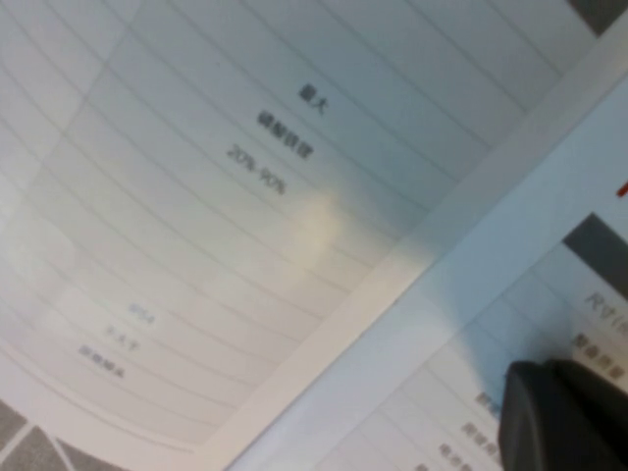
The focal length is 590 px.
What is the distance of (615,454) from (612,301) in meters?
0.036

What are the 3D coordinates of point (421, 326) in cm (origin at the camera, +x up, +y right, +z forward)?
(-1.6, 2.3, 12.5)

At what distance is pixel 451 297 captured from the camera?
0.400ft

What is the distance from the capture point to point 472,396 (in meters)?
0.124

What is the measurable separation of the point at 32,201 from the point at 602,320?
0.391ft

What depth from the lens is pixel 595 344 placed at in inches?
4.56

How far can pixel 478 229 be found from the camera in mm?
118

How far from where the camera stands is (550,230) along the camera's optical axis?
0.374ft

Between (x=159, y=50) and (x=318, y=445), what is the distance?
0.092 meters

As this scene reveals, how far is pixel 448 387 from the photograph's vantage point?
0.126 meters

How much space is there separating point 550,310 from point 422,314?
2.5cm

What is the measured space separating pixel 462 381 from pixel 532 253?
0.099 ft

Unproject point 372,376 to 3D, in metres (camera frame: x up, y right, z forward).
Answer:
(-0.028, 0.013, 0.131)

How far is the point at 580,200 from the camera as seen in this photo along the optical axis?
0.366 ft

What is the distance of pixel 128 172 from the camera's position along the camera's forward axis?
4.76 inches

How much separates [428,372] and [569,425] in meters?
0.040

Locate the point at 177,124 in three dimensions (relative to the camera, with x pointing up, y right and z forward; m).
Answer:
(0.024, -0.026, 0.116)

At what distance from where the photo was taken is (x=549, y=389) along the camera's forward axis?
4.01 inches
